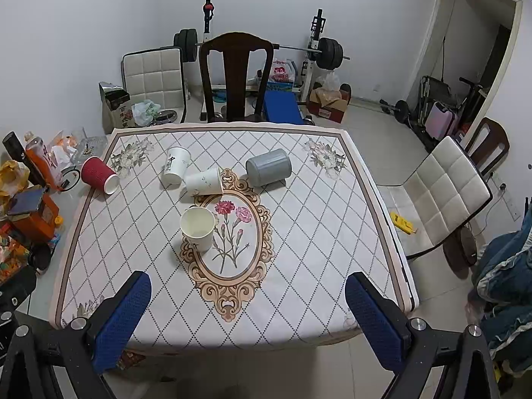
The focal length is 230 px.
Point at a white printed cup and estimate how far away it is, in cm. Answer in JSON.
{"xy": [203, 182], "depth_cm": 57.4}
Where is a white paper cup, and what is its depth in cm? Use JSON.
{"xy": [197, 223], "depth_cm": 47.9}
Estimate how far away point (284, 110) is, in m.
1.815
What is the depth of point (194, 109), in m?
2.157
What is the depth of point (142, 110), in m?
1.231
